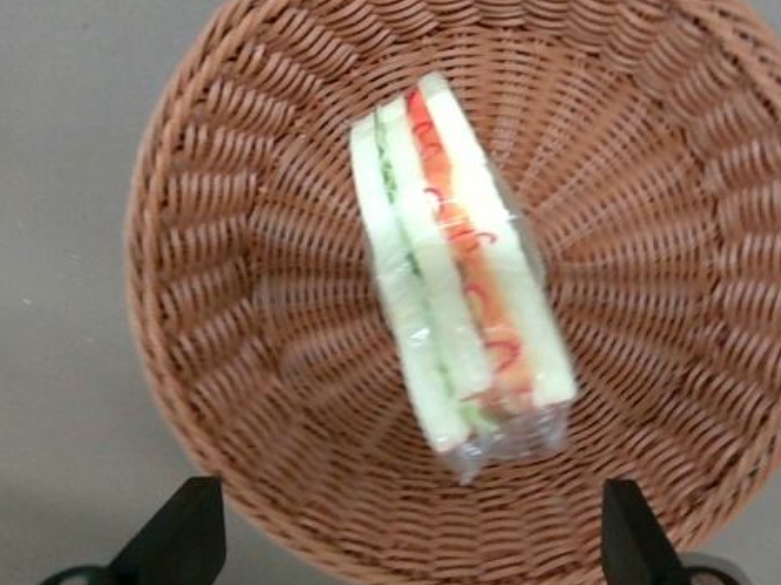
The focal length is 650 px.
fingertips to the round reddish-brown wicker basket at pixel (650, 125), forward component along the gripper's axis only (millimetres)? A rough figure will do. 138 millimetres
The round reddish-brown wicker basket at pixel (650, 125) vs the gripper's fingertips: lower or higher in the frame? higher
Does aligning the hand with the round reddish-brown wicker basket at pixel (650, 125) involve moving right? yes
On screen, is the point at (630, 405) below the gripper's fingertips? no
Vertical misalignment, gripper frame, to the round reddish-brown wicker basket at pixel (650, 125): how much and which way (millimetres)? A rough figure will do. up 101 millimetres
